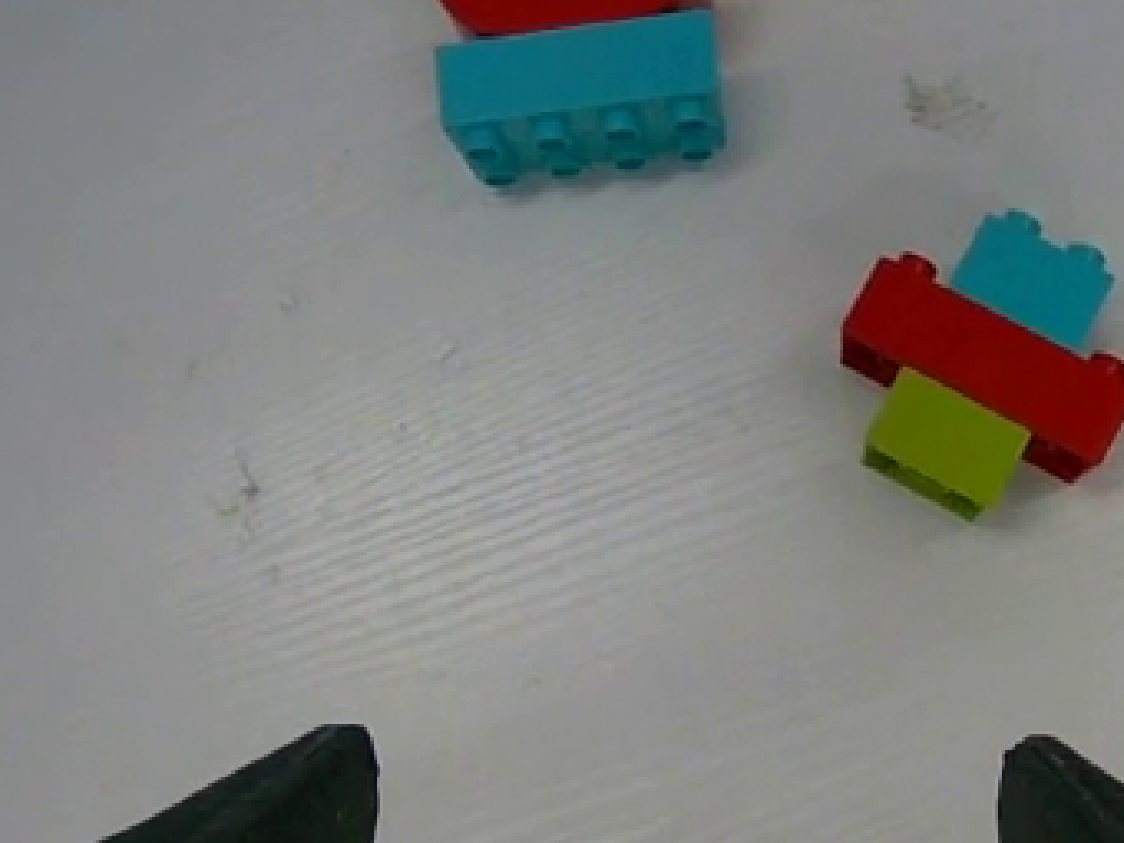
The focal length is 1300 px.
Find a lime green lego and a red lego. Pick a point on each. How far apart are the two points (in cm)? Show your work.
Lime green lego: pixel (940, 444), depth ≈ 27.7 cm
Red lego: pixel (1072, 401), depth ≈ 27.5 cm
Gap across the image ≈ 2.9 cm
Depth gap = 27.7 - 27.5 = 0.2 cm
Total distance = √(gap across the image² + depth gap²) = √(2.9² + 0.2²) = 2.9 cm
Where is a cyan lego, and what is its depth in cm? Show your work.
Location: (623, 94)
Edges: (445, 118), (720, 82)
Span in the image = √((720 - 445)² + (118 - 82)²) = 277 px
Physical span ≈ 6.2 cm
Distance = focal length · physical span / span in the image = 1300 · 6.2 / 277 = 29.1 cm
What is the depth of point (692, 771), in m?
0.308
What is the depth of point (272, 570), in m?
0.317
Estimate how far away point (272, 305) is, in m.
0.320
